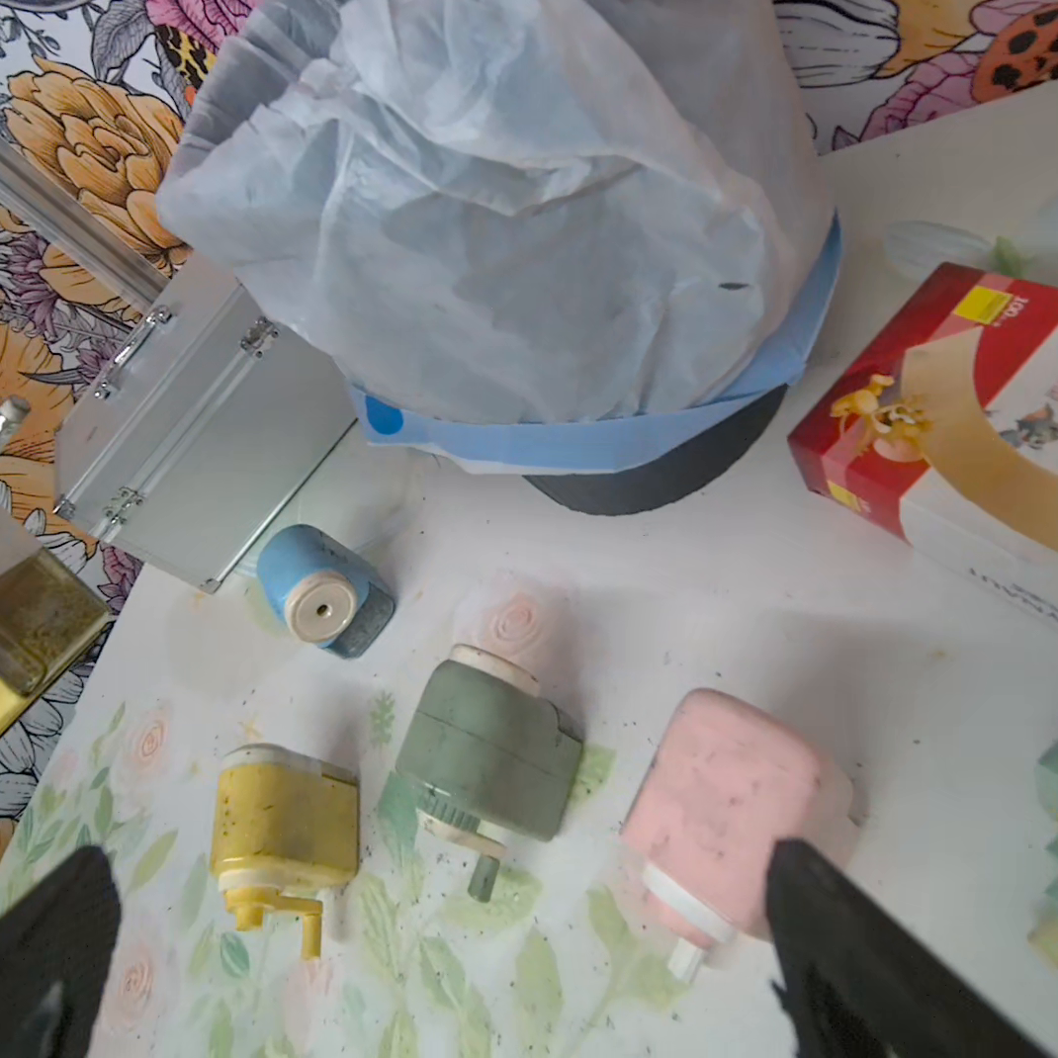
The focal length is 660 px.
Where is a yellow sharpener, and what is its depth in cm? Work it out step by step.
Position in the image: (287, 845)
Edges: (213, 844), (358, 858)
Span in the image = √((358 − 213)² + (858 − 844)²) = 146 px
True span ≈ 8.7 cm
Depth = focal length × true span / span in the image = 660 × 8.7 / 146 = 39.3 cm
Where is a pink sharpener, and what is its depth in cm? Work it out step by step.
Position in the image: (742, 788)
Edges: (645, 895), (805, 741)
Span in the image = √((805 − 645)² + (895 − 741)²) = 222 px
True span ≈ 7.5 cm
Depth = focal length × true span / span in the image = 660 × 7.5 / 222 = 22.3 cm
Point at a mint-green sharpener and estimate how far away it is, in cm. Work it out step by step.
Position in the image: (490, 747)
Edges: (419, 701), (552, 838)
Span in the image = √((552 − 419)² + (838 − 701)²) = 191 px
True span ≈ 9.2 cm
Depth = focal length × true span / span in the image = 660 × 9.2 / 191 = 31.8 cm
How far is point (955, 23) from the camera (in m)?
0.355
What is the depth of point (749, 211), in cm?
21.3
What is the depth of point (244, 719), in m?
0.532
